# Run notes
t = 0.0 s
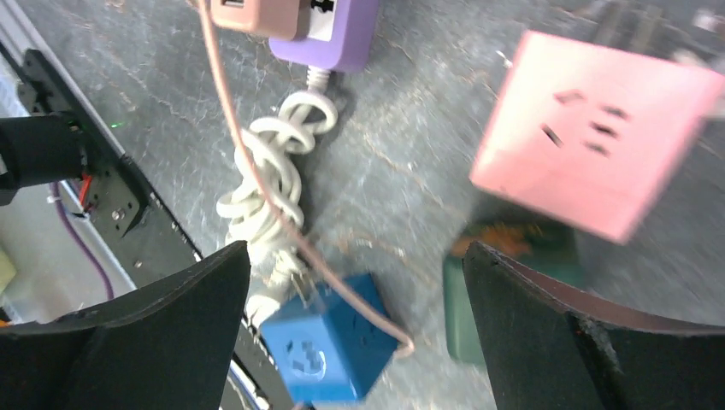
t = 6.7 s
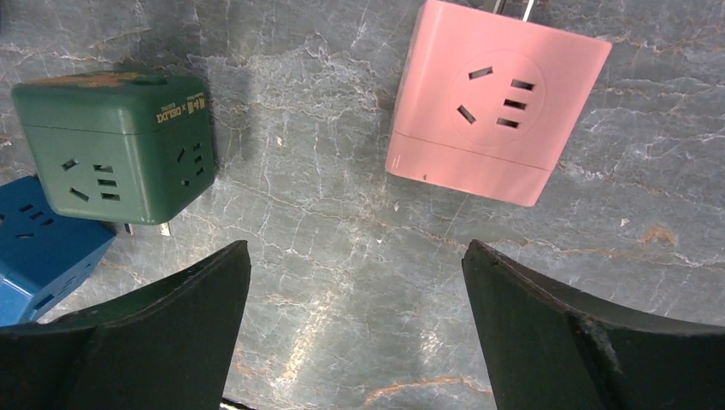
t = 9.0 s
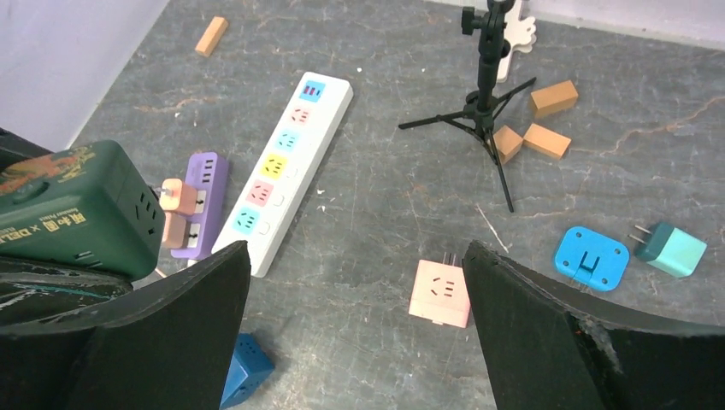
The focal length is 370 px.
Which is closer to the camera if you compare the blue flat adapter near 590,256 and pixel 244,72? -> the blue flat adapter near 590,256
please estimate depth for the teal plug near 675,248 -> around 0.370 m
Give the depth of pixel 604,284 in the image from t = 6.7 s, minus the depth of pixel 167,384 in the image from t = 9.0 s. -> 0.132 m
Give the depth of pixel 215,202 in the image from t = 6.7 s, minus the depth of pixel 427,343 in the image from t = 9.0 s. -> -0.206 m
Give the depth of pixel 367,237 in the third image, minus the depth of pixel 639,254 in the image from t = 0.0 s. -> 0.301 m
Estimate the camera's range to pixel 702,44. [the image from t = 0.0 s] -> around 0.150 m
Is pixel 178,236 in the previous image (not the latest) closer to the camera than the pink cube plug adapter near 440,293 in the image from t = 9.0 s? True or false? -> true
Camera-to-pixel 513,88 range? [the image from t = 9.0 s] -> around 0.495 m
